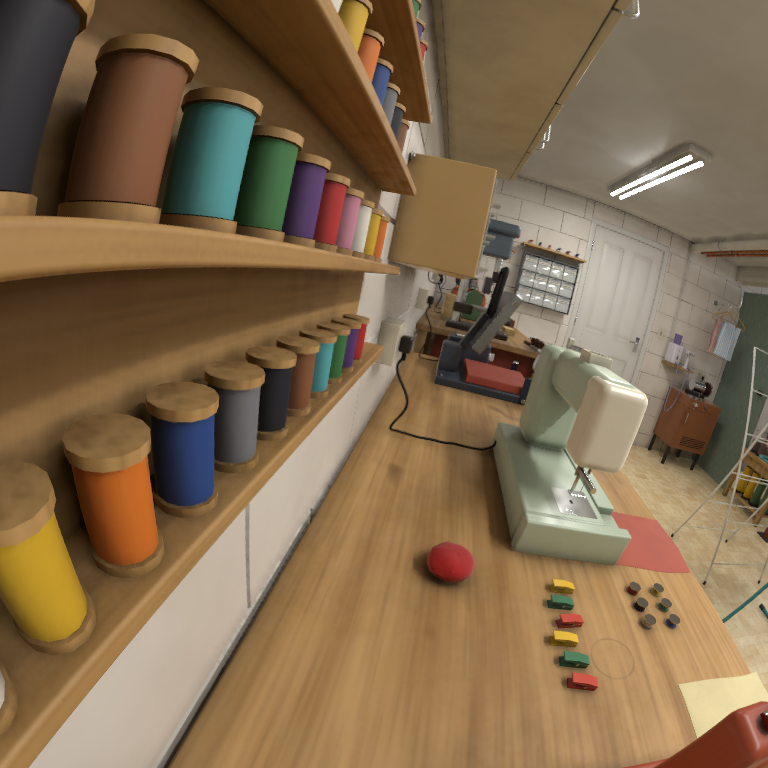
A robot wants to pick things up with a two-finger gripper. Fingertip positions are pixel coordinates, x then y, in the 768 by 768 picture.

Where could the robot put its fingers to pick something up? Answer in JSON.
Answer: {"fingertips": [[542, 658], [603, 665]]}

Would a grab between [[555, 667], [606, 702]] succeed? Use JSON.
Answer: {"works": false, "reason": "blocked"}

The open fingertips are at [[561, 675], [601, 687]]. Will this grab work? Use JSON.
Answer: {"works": true}

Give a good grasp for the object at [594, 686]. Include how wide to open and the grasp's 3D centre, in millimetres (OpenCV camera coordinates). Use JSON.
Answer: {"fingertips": [[551, 686], [609, 681]], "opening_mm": 78, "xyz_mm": [213, 323, 279]}

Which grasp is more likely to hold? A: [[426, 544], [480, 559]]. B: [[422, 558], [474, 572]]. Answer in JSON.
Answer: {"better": "B", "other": "slips"}

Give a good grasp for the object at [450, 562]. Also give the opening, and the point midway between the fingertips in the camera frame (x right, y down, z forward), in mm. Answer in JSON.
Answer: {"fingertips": [[418, 559], [476, 580]], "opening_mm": 80, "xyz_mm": [80, 237, 440]}

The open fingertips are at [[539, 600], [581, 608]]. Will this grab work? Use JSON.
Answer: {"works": true}

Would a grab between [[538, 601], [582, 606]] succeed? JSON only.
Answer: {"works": true}

